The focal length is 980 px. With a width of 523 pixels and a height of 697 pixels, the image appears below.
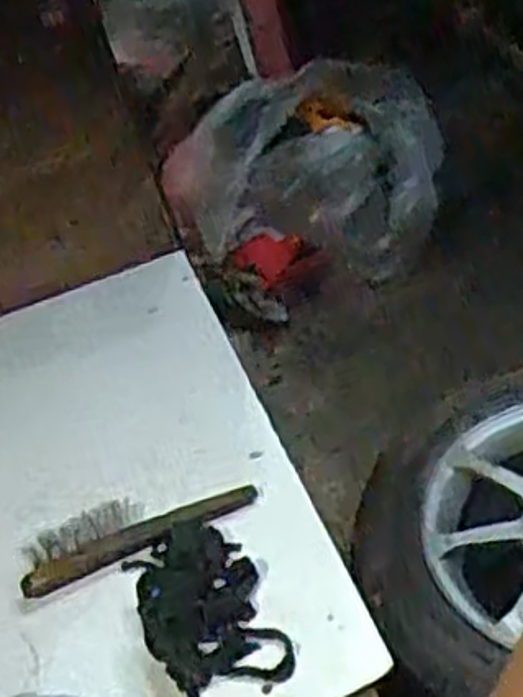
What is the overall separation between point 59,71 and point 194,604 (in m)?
0.518

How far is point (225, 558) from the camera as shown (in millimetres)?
853

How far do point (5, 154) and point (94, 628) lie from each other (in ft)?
1.608

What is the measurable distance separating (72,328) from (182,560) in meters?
0.358

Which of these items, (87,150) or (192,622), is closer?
(192,622)

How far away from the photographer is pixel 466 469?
1261mm

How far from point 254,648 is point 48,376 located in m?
0.425

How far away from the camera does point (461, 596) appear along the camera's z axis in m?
1.135

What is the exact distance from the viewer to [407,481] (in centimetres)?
132.4

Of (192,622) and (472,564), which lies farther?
(472,564)

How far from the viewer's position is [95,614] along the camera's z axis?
2.814 feet

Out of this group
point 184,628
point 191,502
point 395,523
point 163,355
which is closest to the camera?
point 184,628

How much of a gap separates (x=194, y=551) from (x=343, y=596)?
13.3cm

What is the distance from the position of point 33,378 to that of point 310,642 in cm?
45.4

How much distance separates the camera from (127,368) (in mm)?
1094

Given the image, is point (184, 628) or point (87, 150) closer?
point (184, 628)

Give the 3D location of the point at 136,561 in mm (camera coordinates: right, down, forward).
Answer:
(-105, 181, 870)

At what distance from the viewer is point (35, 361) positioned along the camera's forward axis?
1110 millimetres

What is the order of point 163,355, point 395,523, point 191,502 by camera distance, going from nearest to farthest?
point 191,502
point 163,355
point 395,523

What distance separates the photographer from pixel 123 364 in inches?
43.11

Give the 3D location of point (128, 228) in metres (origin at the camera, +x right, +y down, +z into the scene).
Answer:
(-0.188, -0.171, 1.412)

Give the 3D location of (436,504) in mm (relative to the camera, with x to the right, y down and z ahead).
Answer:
(220, 194, 1233)

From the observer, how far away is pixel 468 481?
1.248 meters
